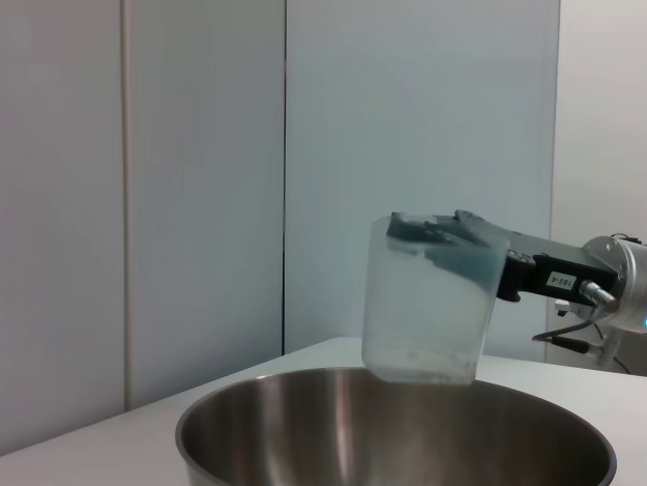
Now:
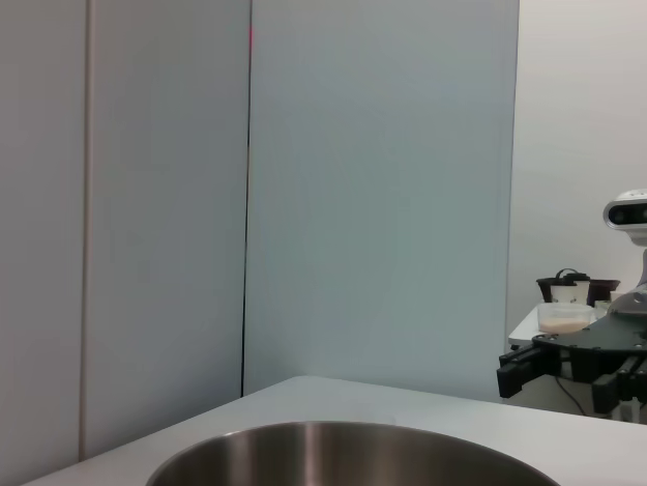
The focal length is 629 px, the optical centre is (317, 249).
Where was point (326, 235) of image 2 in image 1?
[363, 196]
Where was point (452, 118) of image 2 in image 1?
[492, 72]
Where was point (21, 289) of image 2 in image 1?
[64, 245]
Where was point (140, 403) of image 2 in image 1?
[182, 359]
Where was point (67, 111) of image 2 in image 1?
[103, 71]
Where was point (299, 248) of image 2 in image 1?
[336, 209]
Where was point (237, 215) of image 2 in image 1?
[274, 177]
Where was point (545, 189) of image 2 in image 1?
[594, 151]
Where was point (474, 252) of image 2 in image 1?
[514, 210]
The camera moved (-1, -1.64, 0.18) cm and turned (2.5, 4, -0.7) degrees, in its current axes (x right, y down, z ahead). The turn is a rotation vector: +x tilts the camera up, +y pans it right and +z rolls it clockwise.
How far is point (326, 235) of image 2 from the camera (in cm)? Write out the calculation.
Same point in image 1: (363, 196)
Lens distortion: small
Corrected for the turn = (363, 196) rotated by (-2.5, -4, 0.7) degrees = (319, 224)
Parallax in y = 224 − 235 = -11 px
Pixels from centre = 224 − 249 = -25 px
Depth = (focal length × move down − pixels from centre × move ahead) / parallax = (629 × (-1.64) − (-25) × 0.18) / (-11) = (-1031.56 − (-4.5)) / (-11) = -1027.06 / (-11) = 93.4 cm
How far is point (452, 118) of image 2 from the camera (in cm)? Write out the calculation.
Same point in image 1: (492, 72)
Lens distortion: small
Corrected for the turn = (492, 72) rotated by (-2.5, -4, 0.7) degrees = (446, 106)
Parallax in y = 106 − 118 = -12 px
Pixels from centre = 106 − 249 = -143 px
Depth = (focal length × move down − pixels from centre × move ahead) / parallax = (629 × (-1.64) − (-143) × 0.18) / (-12) = (-1031.56 − (-25.74)) / (-12) = -1005.82 / (-12) = 83.8 cm
